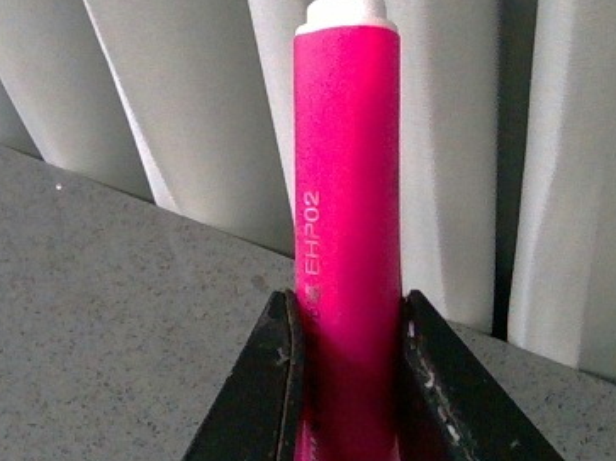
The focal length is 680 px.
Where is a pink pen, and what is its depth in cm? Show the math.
Position in the image: (345, 43)
Opposite edges: (295, 275), (399, 277)
Size in the image = √((399 - 295)² + (277 - 275)²) = 104 px
Real size ≈ 1.4 cm
Depth = focal length × real size / size in the image = 680 × 1.4 / 104 = 9.2 cm
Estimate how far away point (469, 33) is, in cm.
25.9
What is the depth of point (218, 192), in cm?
45.5
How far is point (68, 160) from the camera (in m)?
0.537
